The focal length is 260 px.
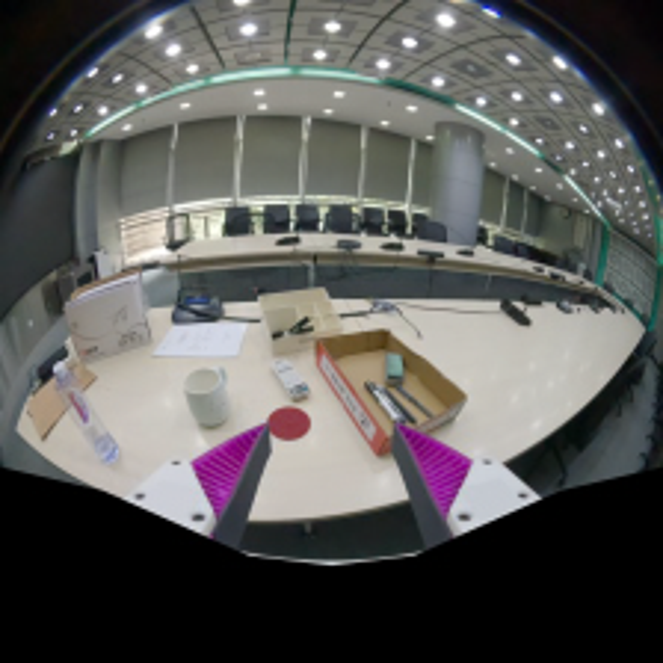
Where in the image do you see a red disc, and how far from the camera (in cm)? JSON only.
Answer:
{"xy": [288, 424], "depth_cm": 50.8}

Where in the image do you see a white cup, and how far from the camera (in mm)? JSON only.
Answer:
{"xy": [211, 395], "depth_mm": 436}

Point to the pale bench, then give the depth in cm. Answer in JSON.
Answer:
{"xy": [504, 401], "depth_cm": 58.1}

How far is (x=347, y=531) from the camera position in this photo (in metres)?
0.896

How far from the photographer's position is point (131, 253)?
13.323 feet

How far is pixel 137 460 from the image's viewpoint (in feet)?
1.150

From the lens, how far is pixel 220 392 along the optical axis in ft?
1.502

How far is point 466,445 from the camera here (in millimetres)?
463

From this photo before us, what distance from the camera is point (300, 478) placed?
15.76 inches

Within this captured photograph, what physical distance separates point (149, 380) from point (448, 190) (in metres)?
4.948

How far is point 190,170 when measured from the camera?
12.332 ft

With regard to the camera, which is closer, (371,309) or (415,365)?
(415,365)

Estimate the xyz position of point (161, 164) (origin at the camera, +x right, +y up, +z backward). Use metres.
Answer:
(-3.417, 3.299, -3.391)

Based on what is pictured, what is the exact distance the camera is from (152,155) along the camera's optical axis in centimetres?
318.1

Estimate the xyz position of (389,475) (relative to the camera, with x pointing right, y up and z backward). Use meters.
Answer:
(0.102, -0.264, -0.411)

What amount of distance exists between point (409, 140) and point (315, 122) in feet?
7.897

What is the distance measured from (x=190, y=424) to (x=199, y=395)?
4.39 inches

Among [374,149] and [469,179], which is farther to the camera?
[374,149]

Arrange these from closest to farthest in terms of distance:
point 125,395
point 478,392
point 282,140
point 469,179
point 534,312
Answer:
1. point 125,395
2. point 478,392
3. point 534,312
4. point 469,179
5. point 282,140

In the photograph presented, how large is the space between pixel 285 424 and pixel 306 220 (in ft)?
16.565

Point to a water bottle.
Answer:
(93, 427)

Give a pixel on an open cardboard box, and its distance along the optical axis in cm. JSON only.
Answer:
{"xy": [392, 389], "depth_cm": 62.6}
